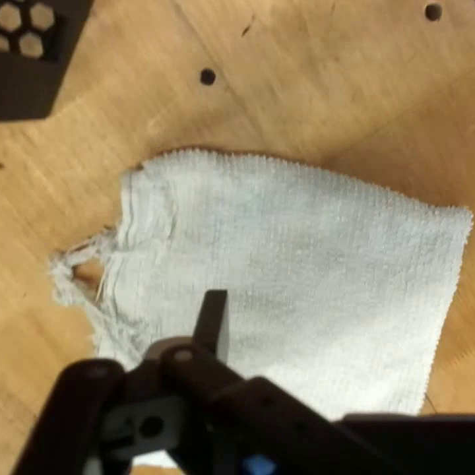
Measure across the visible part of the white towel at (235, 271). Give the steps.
Physical span ≈ 22.8 cm
Edges: (95, 236), (442, 323)
Apparent span = √((442 - 95)² + (323 - 236)²) = 358 px
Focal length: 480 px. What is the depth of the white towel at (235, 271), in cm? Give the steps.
Distance = focal length × physical span / apparent span = 480 × 22.8 / 358 = 30.6 cm
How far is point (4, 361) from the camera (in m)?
0.326
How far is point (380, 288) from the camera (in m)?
0.308
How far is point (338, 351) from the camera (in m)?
0.321
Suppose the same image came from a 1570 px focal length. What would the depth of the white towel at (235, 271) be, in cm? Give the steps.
Distance = focal length × physical span / apparent span = 1570 × 22.8 / 358 = 100.0 cm
